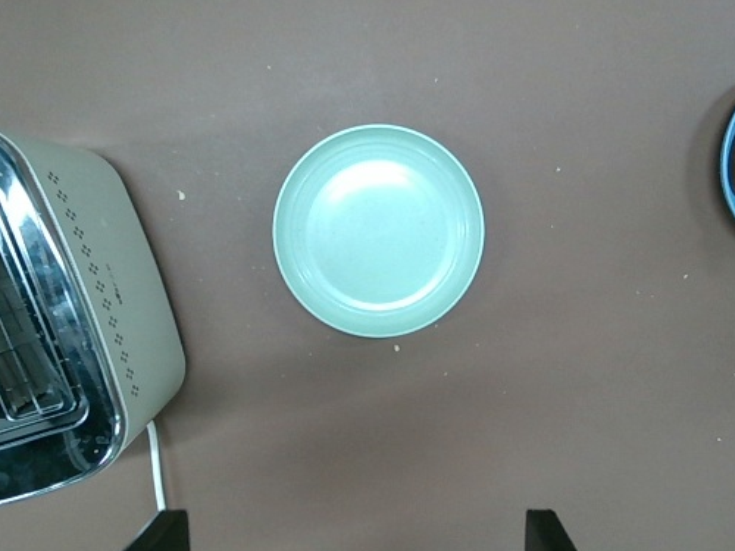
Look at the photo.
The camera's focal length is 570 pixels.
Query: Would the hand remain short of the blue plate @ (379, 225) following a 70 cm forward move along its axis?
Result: No.
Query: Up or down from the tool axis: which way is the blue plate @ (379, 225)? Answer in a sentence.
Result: For pointing at the blue plate @ (379, 225), the required vertical shift in the gripper frame is up.
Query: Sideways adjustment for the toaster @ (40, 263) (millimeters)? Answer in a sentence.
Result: The side offset from the fingertips to the toaster @ (40, 263) works out to 216 mm to the left.
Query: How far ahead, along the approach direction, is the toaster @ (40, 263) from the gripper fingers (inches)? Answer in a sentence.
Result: Ignoring sideways offset, the toaster @ (40, 263) is ahead of the fingertips along the gripper's pointing direction by 7.9 in.
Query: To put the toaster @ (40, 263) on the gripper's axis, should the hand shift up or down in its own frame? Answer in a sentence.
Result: To aim directly at the toaster @ (40, 263), the end effector must shift, in its own frame, up.
